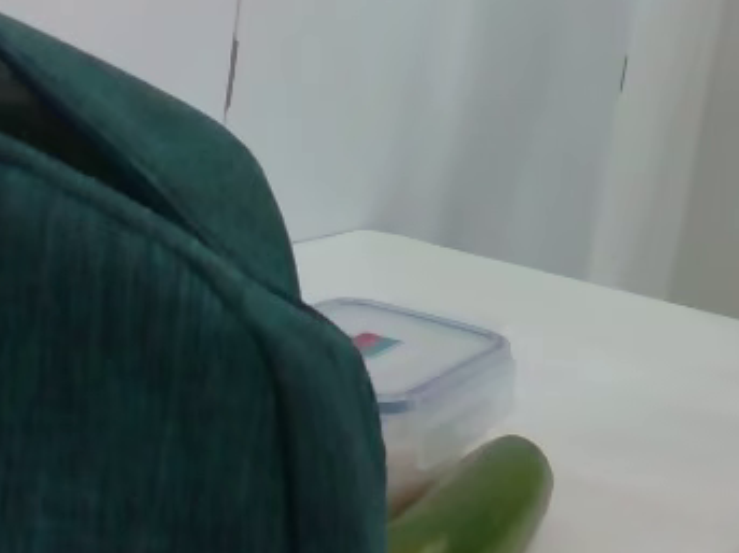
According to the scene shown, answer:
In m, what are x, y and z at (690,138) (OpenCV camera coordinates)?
(0.392, -0.168, 1.578)

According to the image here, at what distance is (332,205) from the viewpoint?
37.46 inches

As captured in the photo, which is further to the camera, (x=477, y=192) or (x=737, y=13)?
(x=737, y=13)

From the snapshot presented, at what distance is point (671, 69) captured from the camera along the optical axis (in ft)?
4.791

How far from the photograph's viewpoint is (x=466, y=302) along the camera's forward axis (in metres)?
0.855

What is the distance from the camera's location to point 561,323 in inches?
33.33

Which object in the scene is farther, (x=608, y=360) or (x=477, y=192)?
(x=477, y=192)

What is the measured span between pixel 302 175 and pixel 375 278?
0.298 ft

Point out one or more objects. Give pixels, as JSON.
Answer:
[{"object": "bag", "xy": [44, 405]}]

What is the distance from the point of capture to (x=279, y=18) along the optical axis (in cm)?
82.8

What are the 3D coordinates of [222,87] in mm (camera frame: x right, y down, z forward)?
(-89, -116, 801)

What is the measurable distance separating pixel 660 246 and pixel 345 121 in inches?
30.22

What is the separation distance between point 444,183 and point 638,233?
1.662ft

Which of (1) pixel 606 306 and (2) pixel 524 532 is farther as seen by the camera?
(1) pixel 606 306

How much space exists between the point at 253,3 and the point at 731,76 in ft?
2.945

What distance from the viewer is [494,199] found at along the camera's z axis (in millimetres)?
1172

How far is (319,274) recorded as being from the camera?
0.867 metres

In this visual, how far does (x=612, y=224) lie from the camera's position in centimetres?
144.6
